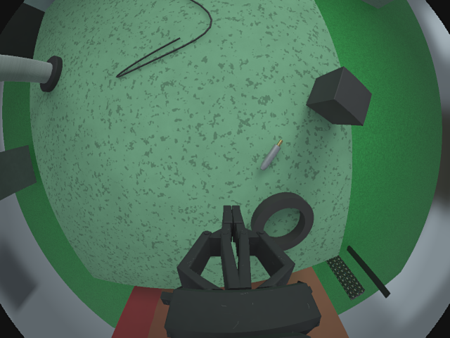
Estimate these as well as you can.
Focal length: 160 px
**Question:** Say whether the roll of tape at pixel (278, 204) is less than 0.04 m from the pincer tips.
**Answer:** No.

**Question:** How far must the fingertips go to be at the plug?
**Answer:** My estimate: 0.105 m.

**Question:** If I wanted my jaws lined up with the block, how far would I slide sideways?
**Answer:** Around 0.131 m right.

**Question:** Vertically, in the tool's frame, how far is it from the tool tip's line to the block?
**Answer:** Jog 0.140 m up.

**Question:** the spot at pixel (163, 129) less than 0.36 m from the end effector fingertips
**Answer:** Yes.

